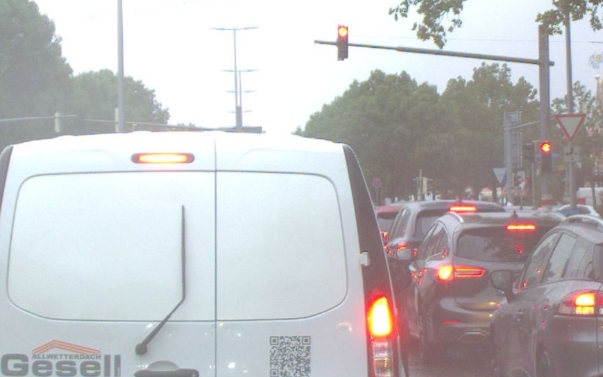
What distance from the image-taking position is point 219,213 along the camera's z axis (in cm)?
873

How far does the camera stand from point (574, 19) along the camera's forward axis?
57.0 m

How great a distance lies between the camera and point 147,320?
28.4 ft

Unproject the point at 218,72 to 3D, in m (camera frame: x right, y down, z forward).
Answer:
(-0.30, -0.42, 8.73)

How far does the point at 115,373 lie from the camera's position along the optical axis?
8.69 meters

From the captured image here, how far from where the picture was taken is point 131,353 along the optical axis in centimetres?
869

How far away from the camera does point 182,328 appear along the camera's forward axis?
28.5 feet

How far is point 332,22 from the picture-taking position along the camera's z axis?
28.6 feet

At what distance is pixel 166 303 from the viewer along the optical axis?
8.71 metres

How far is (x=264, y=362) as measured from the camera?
8.68 meters

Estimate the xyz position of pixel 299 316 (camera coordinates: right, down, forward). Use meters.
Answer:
(-0.01, 0.47, 8.71)
